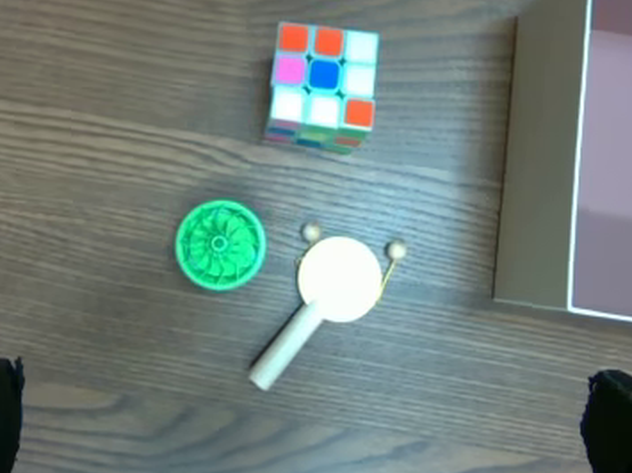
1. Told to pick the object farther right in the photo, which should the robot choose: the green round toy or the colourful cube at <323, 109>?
the colourful cube
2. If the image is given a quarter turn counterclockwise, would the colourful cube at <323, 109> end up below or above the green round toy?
above
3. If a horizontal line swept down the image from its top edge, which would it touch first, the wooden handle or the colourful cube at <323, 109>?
the colourful cube
